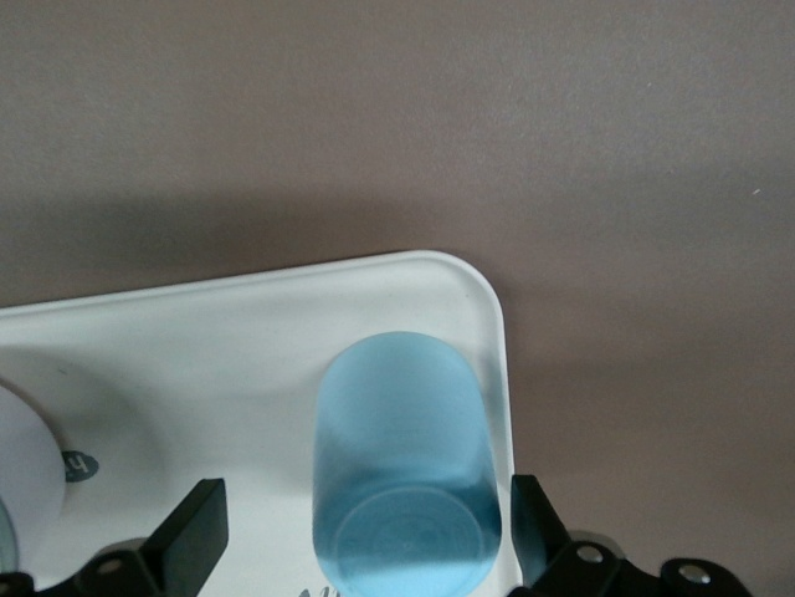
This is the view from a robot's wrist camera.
<question>If the photo were mistakenly rotated 180 degrees and then flipped left-to-right, which side of centre would the tray at [186, 361] be on, left or right?
1: right 2: left</question>
<answer>2: left</answer>
<question>To slide the white bowl at [25, 462] to the nearest side edge of the photo, which way should it move, right or left?
1: left 2: right</question>
<answer>1: left</answer>
<question>If arms enter from the left and right edges of the photo and the nearer arm always does the grasp, should the left arm take the white bowl at [25, 462]?
1: yes 2: no</question>
<answer>1: yes</answer>
<question>To reach the tray at [186, 361] from the image centre, should the gripper move away from or towards the image's left edge?
1: away from 2: towards</question>
<answer>2: towards</answer>
